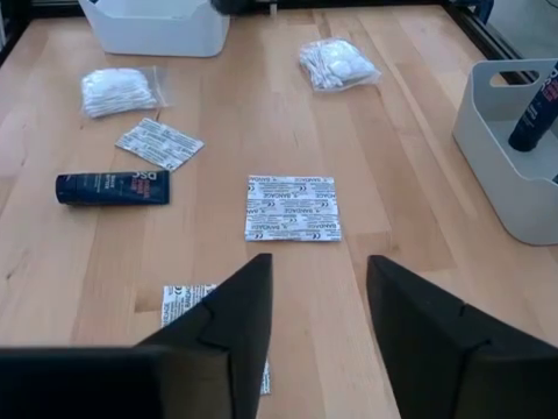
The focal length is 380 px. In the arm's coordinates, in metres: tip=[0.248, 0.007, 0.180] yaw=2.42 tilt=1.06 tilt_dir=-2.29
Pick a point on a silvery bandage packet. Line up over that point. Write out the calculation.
Silvery bandage packet: pixel (155, 141)
Spot straight below the gripper: below the picture
Error right in the picture ≈ -0.165 m
Error up in the picture ≈ 0.283 m
Picture right, in the arm's axes = (cos(yaw), sin(yaw)) = (cos(2.42), sin(2.42)) = (-0.751, 0.661)
Picture up, in the arm's axes = (-sin(yaw), cos(yaw)) = (-0.661, -0.751)
Move = error right × picture right + error up × picture up = -0.165 × (-0.751, 0.661) + 0.283 × (-0.661, -0.751) = (-0.063, -0.322) m
Target = tip + move = (0.248, 0.007) + (-0.063, -0.322) = (0.185, -0.315) m
Distance to move = √((-0.063)² + (-0.322)²) = 0.328 m
Lined up before moving (within 0.02 m)? 0.328 ≥ 0.02, so no
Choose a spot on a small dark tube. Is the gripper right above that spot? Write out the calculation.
Small dark tube: pixel (129, 187)
Spot straight below the gripper: below the picture
Error right in the picture ≈ -0.167 m
Error up in the picture ≈ 0.199 m
Picture right, in the arm's axes = (cos(yaw), sin(yaw)) = (cos(2.42), sin(2.42)) = (-0.751, 0.661)
Picture up, in the arm's axes = (-sin(yaw), cos(yaw)) = (-0.661, -0.751)
Move = error right × picture right + error up × picture up = -0.167 × (-0.751, 0.661) + 0.199 × (-0.661, -0.751) = (-0.006, -0.260) m
Target = tip + move = (0.248, 0.007) + (-0.006, -0.260) = (0.242, -0.253) m
Distance to move = √((-0.006)² + (-0.260)²) = 0.260 m
Lined up (within 0.02 m)? 0.260 ≥ 0.02, so no
